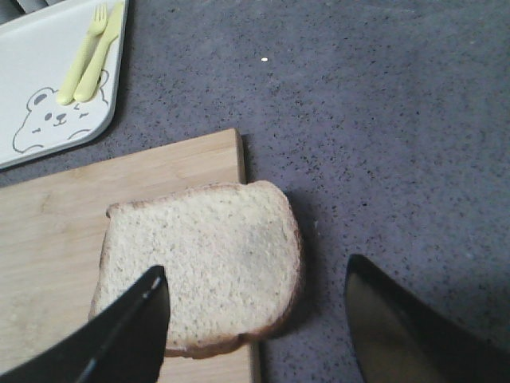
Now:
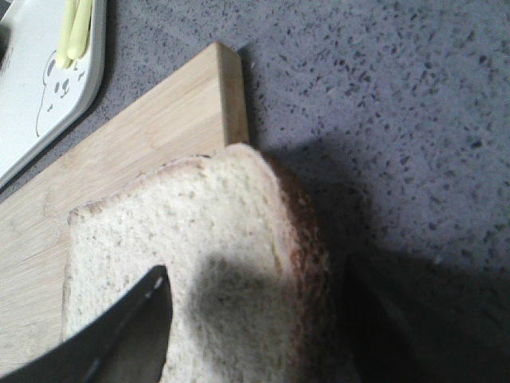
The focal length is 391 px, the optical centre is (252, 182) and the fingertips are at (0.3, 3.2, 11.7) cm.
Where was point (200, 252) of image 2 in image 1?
[236, 231]
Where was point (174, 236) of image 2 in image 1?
[217, 222]
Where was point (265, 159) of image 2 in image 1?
[280, 190]
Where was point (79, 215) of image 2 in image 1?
[119, 208]
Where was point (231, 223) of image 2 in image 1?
[258, 217]
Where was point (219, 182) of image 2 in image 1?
[250, 197]
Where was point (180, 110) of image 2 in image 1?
[204, 159]
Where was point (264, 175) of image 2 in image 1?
[280, 196]
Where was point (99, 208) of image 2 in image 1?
[143, 205]
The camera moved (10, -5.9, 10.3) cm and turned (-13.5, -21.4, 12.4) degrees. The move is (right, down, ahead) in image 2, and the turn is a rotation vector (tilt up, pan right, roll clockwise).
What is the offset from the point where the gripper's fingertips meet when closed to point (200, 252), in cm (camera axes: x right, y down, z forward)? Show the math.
Match in image 1: (236, 231)
Lens distortion: small
With the camera's turn undone = (236, 231) rotated by (13.5, 21.4, -12.4) degrees = (388, 124)
Parallax in x = 388 - 200 = 188 px
Pixels from centre = 388 - 252 = 136 px
Depth = (focal length × move right - pixels from centre × move ahead) / parallax = (391 × 10 - 136 × 10.3) / 188 = (3910 - 1400.8) / 188 = 2509.2 / 188 = 13.3 cm
Right of the camera = (x - centre x) × depth / focal length = (200 - 252) × 13.3 / 391 = -1.8 cm
Down from the camera = (y - centre y) × depth / focal length = (252 - 182) × 13.3 / 391 = 2.4 cm
Offset = (right, down, depth) - fingertips = (-1.8, 2.4, 13.3) - (0.3, 3.2, 11.7) = (-2.1, -0.8, 1.6) cm
Between the fingers? no
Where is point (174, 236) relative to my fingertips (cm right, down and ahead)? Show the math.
Match in image 1: (217, 222)
Lens distortion: small
With the camera's turn undone = (217, 222) rotated by (13.5, 21.4, -12.4) degrees = (365, 119)
Parallax in x = 365 - 174 = 191 px
Pixels from centre = 365 - 252 = 113 px
Depth = (focal length × move right - pixels from centre × move ahead) / parallax = (391 × 10 - 113 × 10.3) / 191 = (3910 - 1163.9) / 191 = 2746.1 / 191 = 14.4 cm
Right of the camera = (x - centre x) × depth / focal length = (174 - 252) × 14.4 / 391 = -2.9 cm
Down from the camera = (y - centre y) × depth / focal length = (236 - 182) × 14.4 / 391 = 2.0 cm
Offset = (right, down, depth) - fingertips = (-2.9, 2.0, 14.4) - (0.3, 3.2, 11.7) = (-3.2, -1.2, 2.7) cm
Between the fingers? no
